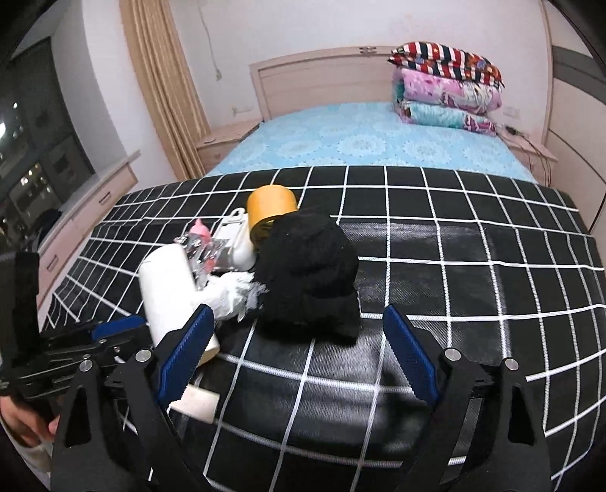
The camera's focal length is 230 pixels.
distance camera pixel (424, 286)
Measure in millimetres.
I'd estimate 162 millimetres.

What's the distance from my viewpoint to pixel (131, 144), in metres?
1.202 metres or so.

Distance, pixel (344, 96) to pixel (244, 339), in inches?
It's about 70.7 inches.

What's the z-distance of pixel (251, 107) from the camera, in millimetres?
It's 1722 millimetres away.

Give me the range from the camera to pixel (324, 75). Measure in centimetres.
136.6 centimetres or so.

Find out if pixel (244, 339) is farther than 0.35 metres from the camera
No

